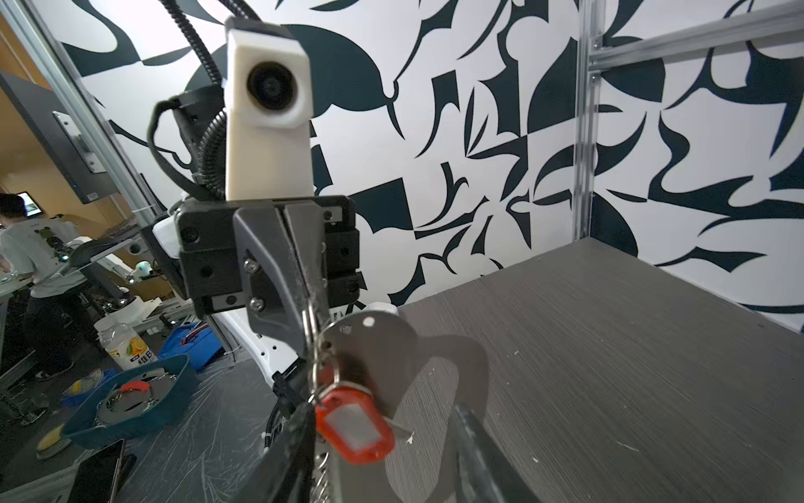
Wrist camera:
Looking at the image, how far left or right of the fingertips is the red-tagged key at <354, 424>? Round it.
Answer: Left 0.01m
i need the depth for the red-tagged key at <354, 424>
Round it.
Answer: 0.11m
